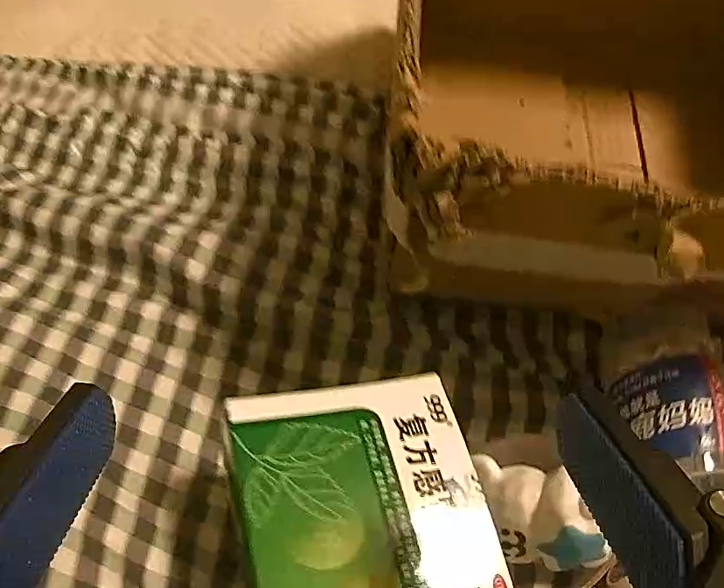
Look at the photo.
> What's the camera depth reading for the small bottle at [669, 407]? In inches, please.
7.8 in.
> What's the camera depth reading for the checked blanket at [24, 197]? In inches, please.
9.7 in.
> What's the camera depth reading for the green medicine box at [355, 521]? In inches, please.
5.7 in.
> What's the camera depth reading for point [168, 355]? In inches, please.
9.5 in.
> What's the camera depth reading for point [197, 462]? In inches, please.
8.5 in.
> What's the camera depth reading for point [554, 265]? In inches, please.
7.3 in.
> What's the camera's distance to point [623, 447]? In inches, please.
3.4 in.
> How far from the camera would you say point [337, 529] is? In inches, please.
5.6 in.
